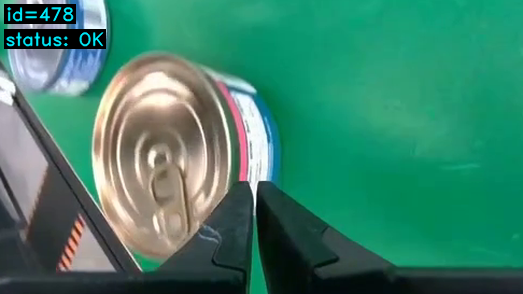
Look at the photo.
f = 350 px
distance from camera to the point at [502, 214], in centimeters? That's 12.0 centimeters.
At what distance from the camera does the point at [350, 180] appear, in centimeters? Maybe 14.6 centimeters.
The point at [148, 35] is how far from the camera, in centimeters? The camera is 21.2 centimeters from the point at [148, 35].
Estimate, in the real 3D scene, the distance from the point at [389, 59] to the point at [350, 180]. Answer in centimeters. Around 4.9 centimeters, point to point.
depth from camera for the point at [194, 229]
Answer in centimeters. That's 13.0 centimeters.
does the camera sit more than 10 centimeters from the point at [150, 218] yes
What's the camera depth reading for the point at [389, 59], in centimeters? Depth: 13.8 centimeters.
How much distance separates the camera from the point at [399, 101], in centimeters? It's roughly 13.6 centimeters from the lens.
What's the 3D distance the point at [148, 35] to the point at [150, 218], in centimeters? That's roughly 12.4 centimeters.
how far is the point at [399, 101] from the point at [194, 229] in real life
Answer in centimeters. About 9.0 centimeters apart.
